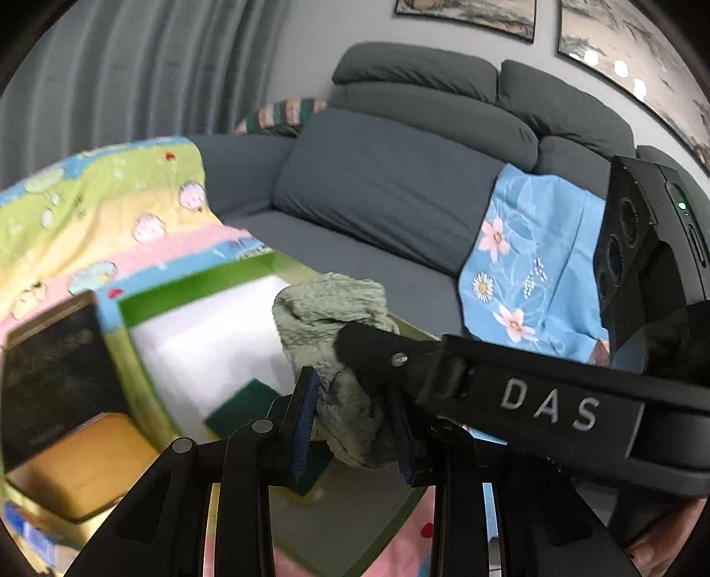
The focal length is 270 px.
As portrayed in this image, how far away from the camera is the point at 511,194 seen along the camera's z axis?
499mm

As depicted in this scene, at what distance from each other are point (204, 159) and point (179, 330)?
19.30 inches

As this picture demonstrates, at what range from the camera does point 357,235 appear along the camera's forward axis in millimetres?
630

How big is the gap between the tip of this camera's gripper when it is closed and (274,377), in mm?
119

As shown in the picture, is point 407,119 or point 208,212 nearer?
point 208,212

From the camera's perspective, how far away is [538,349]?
0.424 meters

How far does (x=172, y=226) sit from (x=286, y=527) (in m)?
0.562

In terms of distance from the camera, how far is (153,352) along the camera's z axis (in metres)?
0.203

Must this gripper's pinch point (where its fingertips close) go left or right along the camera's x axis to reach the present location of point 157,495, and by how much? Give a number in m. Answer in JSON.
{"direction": "left", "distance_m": 0.051}

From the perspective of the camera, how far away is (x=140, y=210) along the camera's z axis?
40.0 cm

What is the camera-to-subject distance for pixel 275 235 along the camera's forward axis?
573 mm

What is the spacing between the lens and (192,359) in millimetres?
217

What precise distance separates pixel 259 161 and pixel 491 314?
0.708 meters

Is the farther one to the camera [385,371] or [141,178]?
[141,178]

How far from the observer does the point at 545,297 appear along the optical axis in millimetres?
515

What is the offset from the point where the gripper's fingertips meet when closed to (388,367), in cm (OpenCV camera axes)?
(1.3, -1.2, -3.6)

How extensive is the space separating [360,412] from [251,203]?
2.345 ft

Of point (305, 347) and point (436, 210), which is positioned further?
point (436, 210)

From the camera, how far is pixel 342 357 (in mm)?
115

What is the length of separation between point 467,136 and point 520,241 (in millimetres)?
346

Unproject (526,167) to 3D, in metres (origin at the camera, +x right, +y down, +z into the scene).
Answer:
(0.497, -0.391, 0.597)

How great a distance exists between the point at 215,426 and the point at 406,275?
45.2cm

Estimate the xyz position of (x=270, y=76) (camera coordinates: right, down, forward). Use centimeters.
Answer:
(-40.1, -111.9, 95.5)

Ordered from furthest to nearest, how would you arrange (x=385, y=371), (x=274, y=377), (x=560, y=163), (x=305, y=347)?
1. (x=560, y=163)
2. (x=274, y=377)
3. (x=305, y=347)
4. (x=385, y=371)

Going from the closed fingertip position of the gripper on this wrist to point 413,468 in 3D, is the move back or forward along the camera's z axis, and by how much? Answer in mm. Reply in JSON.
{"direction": "back", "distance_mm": 67}

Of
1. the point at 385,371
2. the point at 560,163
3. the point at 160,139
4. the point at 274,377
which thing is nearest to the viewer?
the point at 385,371

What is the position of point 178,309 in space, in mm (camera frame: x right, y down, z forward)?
(-176, 5, 238)
